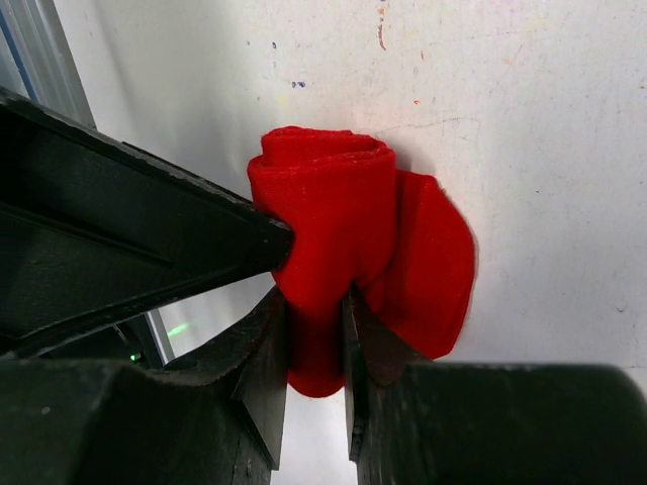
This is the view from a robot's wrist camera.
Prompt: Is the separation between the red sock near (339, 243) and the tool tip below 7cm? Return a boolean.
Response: True

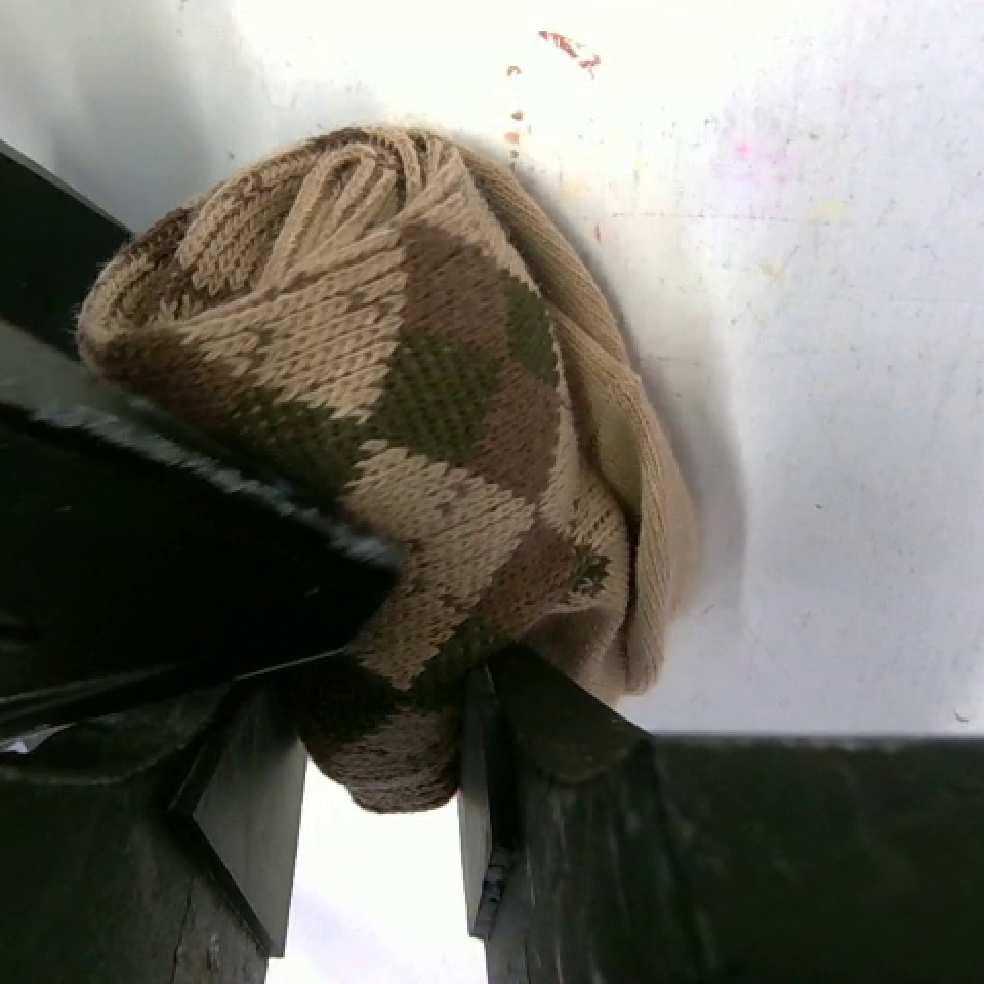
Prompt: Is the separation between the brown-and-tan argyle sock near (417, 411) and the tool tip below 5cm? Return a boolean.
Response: False

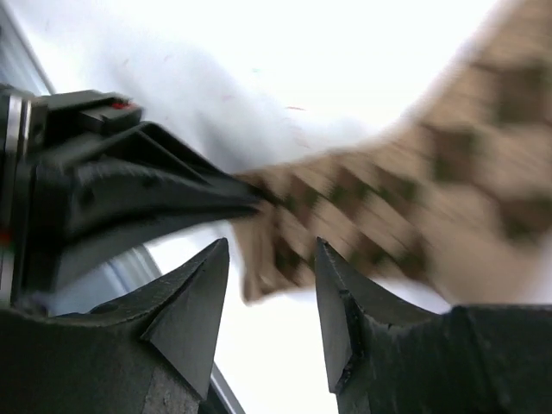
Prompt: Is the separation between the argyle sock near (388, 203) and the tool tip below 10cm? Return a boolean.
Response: True

